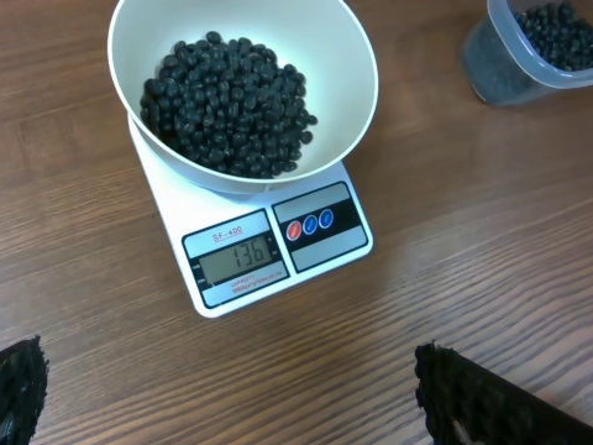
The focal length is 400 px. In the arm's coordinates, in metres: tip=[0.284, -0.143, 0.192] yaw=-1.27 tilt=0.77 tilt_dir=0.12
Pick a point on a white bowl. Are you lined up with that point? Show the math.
White bowl: pixel (309, 30)
Where the gripper would land, going straight down: (191, 353)
Offset right in the picture ≈ 0.073 m
Offset up in the picture ≈ 0.229 m
Picture right, in the arm's axes = (cos(yaw), sin(yaw)) = (cos(-1.27), sin(-1.27)) = (0.296, -0.955)
Picture up, in the arm's axes = (-sin(yaw), cos(yaw)) = (0.955, 0.296)
Move = offset right × picture right + offset up × picture up = 0.073 × (0.296, -0.955) + 0.229 × (0.955, 0.296) = (0.240, -0.002) m
Goal = tip + move = (0.284, -0.143) + (0.240, -0.002) = (0.524, -0.145) m
Distance to move = √(0.240² + (-0.002)²) = 0.240 m
Lined up (within 0.02 m)? 0.240 ≥ 0.02, so no
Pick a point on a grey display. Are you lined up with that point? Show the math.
Grey display: pixel (246, 255)
Where the gripper would land, going straight down: (191, 353)
Offset right in the picture ≈ 0.036 m
Offset up in the picture ≈ 0.069 m
Picture right, in the arm's axes = (cos(yaw), sin(yaw)) = (cos(-1.27), sin(-1.27)) = (0.296, -0.955)
Picture up, in the arm's axes = (-sin(yaw), cos(yaw)) = (0.955, 0.296)
Move = offset right × picture right + offset up × picture up = 0.036 × (0.296, -0.955) + 0.069 × (0.955, 0.296) = (0.077, -0.014) m
Goal = tip + move = (0.284, -0.143) + (0.077, -0.014) = (0.361, -0.157) m
Distance to move = √(0.077² + (-0.014)²) = 0.078 m
Lined up (within 0.02 m)? 0.078 ≥ 0.02, so no
